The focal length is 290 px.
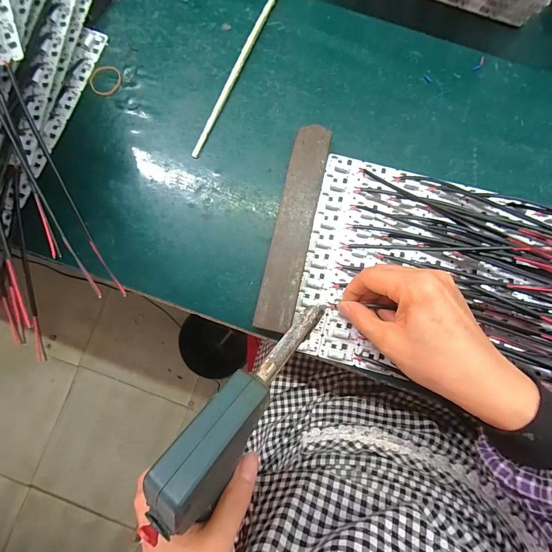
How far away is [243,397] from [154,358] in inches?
34.09

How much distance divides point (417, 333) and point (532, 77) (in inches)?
12.69

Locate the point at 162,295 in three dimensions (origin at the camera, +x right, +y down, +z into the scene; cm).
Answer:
(-11.1, 1.9, 28.3)

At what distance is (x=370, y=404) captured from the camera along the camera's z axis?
33.5 centimetres

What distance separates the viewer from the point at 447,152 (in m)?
0.30

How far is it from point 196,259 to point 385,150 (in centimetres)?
22.2

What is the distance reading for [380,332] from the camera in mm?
221

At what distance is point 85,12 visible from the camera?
30.6 centimetres

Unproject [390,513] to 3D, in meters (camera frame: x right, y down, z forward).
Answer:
(0.087, 0.180, 0.220)

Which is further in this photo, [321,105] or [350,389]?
[350,389]

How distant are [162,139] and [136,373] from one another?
0.86 metres

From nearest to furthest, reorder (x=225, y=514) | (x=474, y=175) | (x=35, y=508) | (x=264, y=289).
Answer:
1. (x=225, y=514)
2. (x=264, y=289)
3. (x=474, y=175)
4. (x=35, y=508)

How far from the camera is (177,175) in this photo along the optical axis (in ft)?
0.97

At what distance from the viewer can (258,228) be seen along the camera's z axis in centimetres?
28.8

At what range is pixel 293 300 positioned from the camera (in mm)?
263

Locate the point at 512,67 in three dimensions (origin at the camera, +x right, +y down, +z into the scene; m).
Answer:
(0.251, -0.221, 0.307)

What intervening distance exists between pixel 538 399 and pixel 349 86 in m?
0.32

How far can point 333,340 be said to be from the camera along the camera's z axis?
27.4cm

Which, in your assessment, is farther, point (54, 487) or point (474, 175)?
point (54, 487)

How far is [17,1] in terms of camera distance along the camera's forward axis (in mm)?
257

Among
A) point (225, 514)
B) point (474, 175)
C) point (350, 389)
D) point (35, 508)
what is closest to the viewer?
point (225, 514)

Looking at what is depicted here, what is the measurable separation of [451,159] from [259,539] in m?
0.38

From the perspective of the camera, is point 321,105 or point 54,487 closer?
point 321,105
